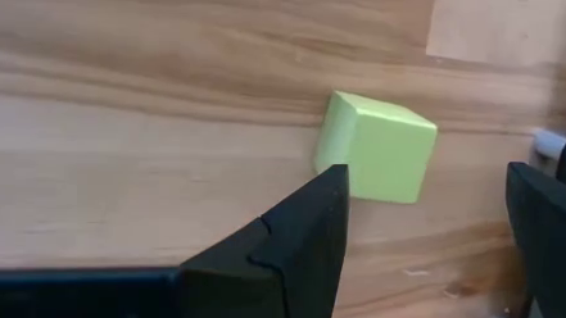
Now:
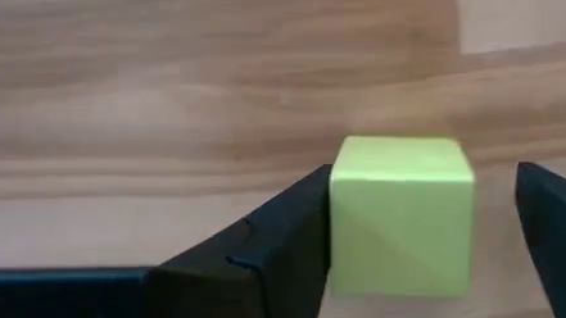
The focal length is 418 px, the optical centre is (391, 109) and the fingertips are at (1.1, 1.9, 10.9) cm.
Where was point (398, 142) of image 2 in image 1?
[374, 101]
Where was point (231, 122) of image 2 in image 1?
[251, 65]
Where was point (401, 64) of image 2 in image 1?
[386, 51]
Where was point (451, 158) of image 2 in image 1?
[416, 116]
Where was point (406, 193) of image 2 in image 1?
[397, 129]
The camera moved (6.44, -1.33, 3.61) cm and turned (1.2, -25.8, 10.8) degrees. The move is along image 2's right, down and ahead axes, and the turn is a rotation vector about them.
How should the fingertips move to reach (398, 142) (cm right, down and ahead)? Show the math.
Same point in image 1: (374, 101)
Lens distortion: small
Without the rotation = (374, 101) rotated by (-1.2, 25.8, -10.8) degrees = (571, 94)
Disparity in x = 571 - 398 = 173 px
Pixels from centre = 571 - 391 = 180 px
Depth = (focal length * move right - pixels from centre * move ahead) / disparity = (418 * 6.44 - 180 * 3.61) / 173 = (2691.92 - 649.8) / 173 = 2042.12 / 173 = 11.8 cm
Right of the camera = (x - centre x) * depth / focal length = (398 - 391) * 11.8 / 418 = 0.2 cm
Down from the camera = (y - centre y) * depth / focal length = (142 - 109) * 11.8 / 418 = 0.9 cm
From the fingertips = (right, down, depth) - fingertips = (0.2, 0.9, 11.8) - (1.1, 1.9, 10.9) = (-0.9, -1.0, 0.9) cm
Is that point where the fingertips would close? maybe
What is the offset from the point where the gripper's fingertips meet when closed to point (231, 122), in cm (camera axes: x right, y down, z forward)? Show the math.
Same point in image 1: (251, 65)
Lens distortion: small
Without the rotation = (251, 65) rotated by (-1.2, 25.8, -10.8) degrees = (439, 84)
Disparity in x = 439 - 231 = 208 px
Pixels from centre = 439 - 391 = 48 px
Depth = (focal length * move right - pixels from centre * move ahead) / disparity = (418 * 6.44 - 48 * 3.61) / 208 = (2691.92 - 173.28) / 208 = 2518.64 / 208 = 12.1 cm
Right of the camera = (x - centre x) * depth / focal length = (231 - 391) * 12.1 / 418 = -4.6 cm
Down from the camera = (y - centre y) * depth / focal length = (122 - 109) * 12.1 / 418 = 0.4 cm
From the fingertips = (right, down, depth) - fingertips = (-4.6, 0.4, 12.1) - (1.1, 1.9, 10.9) = (-5.7, -1.5, 1.2) cm
Is that point where the fingertips would close? no
